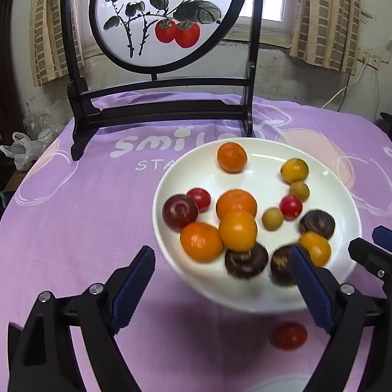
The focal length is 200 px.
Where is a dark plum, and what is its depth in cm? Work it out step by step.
Location: (180, 211)
Endpoints: (164, 221), (194, 200)
Apparent size = sqrt((194 - 164)**2 + (221 - 200)**2) = 37 px
Real size ~ 3.8 cm
Distance = focal length * real size / apparent size = 200 * 3.8 / 37 = 20.5 cm
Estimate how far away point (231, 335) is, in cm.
15.5
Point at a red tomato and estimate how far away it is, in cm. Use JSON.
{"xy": [290, 336], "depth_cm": 13.6}
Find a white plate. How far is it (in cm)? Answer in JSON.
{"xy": [332, 184], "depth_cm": 26.3}
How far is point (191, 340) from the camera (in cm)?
15.0
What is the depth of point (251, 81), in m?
0.30
